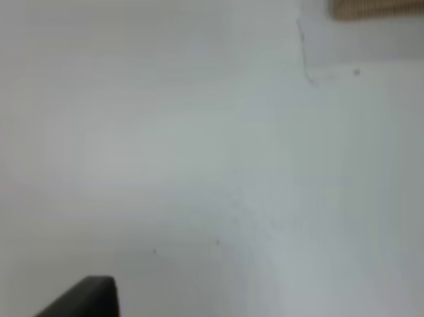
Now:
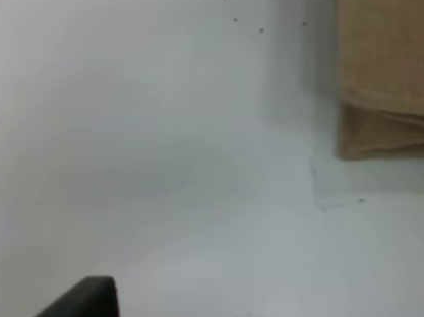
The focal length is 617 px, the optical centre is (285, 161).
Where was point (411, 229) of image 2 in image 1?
[413, 101]
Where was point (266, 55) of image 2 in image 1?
out of view
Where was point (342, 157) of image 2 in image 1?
[335, 18]
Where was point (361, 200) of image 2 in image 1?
[357, 69]
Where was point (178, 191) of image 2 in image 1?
[146, 65]
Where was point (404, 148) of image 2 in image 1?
[407, 5]
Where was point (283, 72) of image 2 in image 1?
out of view
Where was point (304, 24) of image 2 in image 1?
out of view
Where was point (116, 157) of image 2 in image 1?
[69, 25]
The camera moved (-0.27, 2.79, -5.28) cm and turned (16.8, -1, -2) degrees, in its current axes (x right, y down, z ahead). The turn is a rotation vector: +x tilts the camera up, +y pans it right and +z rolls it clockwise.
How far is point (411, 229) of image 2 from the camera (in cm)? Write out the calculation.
Match in image 1: (413, 101)
Lens distortion: small
Corrected for the turn = (413, 101) rotated by (-16.8, 1, 2) degrees = (425, 289)
Disparity in y = 289 - 229 = 60 px
Pixels from centre = 289 - 161 = 128 px
Depth = (focal length * move down - pixels from centre * move ahead) / disparity = (617 * 2.79 - 128 * (-5.28)) / 60 = (1721.43 - (-675.84)) / 60 = 2397.27 / 60 = 40.0 cm
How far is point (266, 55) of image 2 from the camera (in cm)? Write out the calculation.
Match in image 1: out of view, so can't triangulate
Depth: about 47.5 cm
